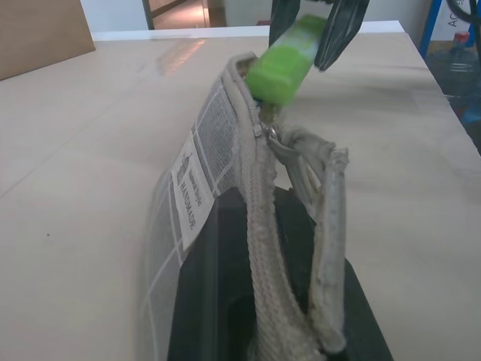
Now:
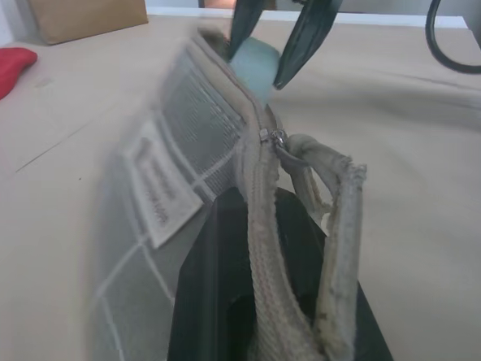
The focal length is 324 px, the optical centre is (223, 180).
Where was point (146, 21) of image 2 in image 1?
[93, 48]
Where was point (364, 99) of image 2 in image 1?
[317, 111]
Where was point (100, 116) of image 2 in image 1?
[47, 158]
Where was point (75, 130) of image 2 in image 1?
[20, 176]
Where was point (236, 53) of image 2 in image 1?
moved
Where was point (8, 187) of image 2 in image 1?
out of view
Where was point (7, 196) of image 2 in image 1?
out of view
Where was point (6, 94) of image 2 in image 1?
out of view
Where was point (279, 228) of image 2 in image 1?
on the gripper
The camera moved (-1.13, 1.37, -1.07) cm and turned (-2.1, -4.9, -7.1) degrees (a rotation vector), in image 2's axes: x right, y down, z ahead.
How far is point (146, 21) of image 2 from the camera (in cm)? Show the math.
Match in image 1: (93, 48)
Lens distortion: small
Corrected for the turn = (93, 48) rotated by (2.1, 4.9, 7.1) degrees = (140, 25)
Shift in x = 140 - 146 = -6 px, too small to triangulate
Depth by eye ≈ 69.8 cm
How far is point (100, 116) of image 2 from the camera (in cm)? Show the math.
Match in image 1: (47, 158)
Lens distortion: small
Corrected for the turn = (47, 158) rotated by (2.1, 4.9, 7.1) degrees = (85, 128)
Shift in x = 85 - 100 = -15 px
Pixels from centre = 85 - 223 = -138 px
Depth = (focal length * move right - pixels from centre * move ahead) / shift = (324 * (-1.13) - (-138) * (-1.07)) / (-15) = (-366.12 - 147.66) / (-15) = -513.78 / (-15) = 34.3 cm
